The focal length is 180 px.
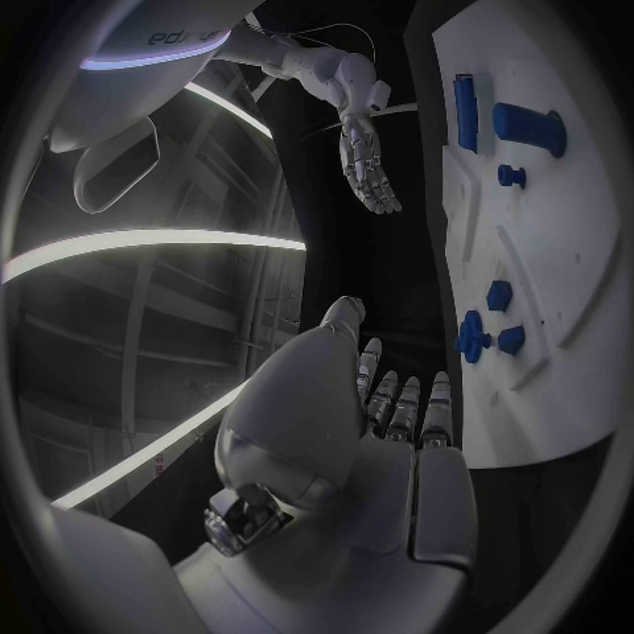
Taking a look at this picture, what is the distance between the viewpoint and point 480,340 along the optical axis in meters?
0.157
